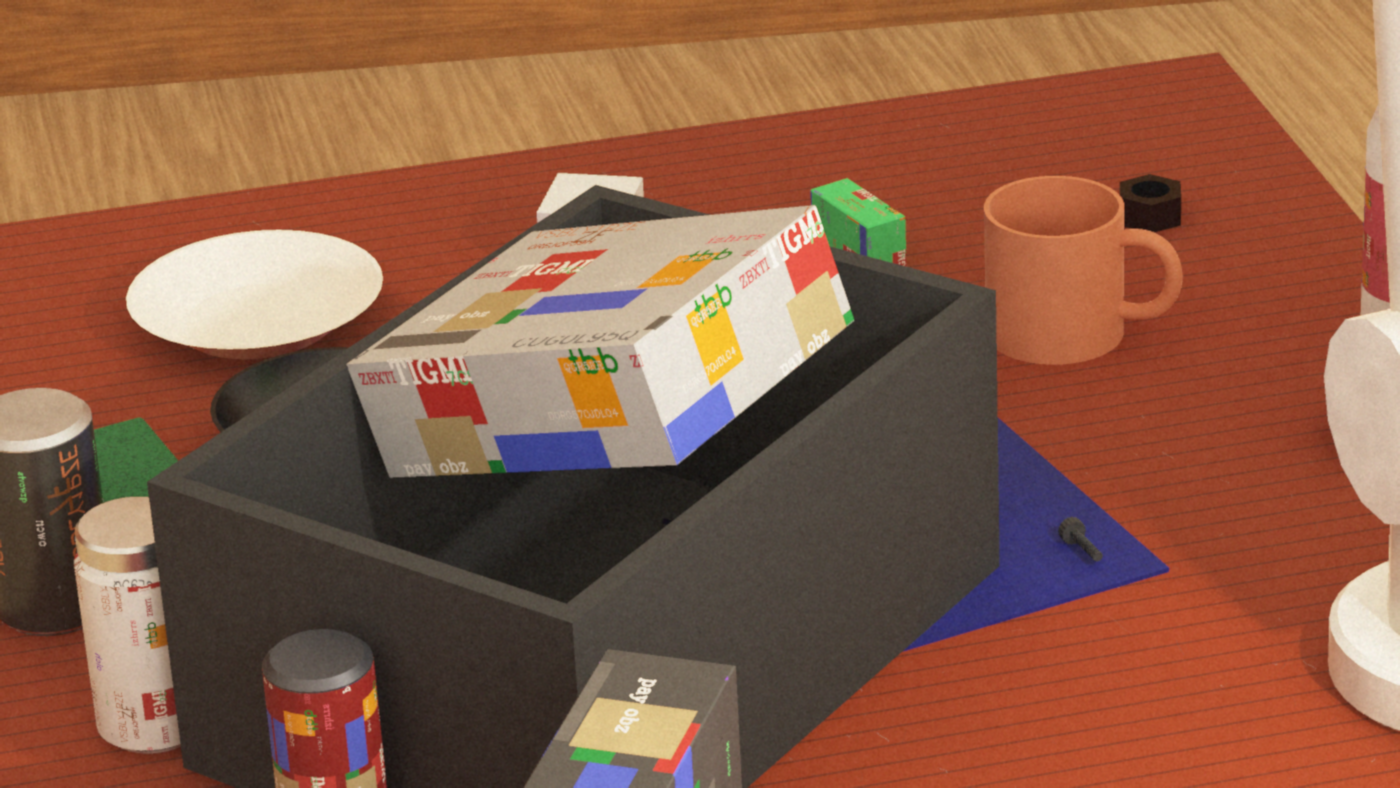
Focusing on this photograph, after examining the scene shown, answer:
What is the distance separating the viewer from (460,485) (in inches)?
88.90

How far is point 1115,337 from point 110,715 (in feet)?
2.232

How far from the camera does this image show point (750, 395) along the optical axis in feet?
6.842

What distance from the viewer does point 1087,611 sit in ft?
7.312

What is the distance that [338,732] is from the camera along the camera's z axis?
6.456 feet

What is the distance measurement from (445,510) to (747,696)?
0.849 ft

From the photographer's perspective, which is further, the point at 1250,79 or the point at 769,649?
the point at 1250,79

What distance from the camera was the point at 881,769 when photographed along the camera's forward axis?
2106mm

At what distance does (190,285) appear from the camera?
2.591 m

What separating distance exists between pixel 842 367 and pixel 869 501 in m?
0.146

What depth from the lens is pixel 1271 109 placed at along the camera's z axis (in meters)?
4.530

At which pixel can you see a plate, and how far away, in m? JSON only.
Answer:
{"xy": [254, 292], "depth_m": 2.592}

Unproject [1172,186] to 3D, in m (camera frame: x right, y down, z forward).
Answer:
(0.299, -0.131, 2.626)

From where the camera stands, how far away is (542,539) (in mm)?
2310

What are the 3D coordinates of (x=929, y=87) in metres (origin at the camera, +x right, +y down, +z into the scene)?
(0.255, -0.341, 4.621)

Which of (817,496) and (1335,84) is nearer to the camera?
(817,496)

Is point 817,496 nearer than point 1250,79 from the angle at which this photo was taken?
Yes

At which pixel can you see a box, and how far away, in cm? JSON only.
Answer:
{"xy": [860, 222], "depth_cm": 256.5}

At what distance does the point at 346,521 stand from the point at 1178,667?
17.43 inches
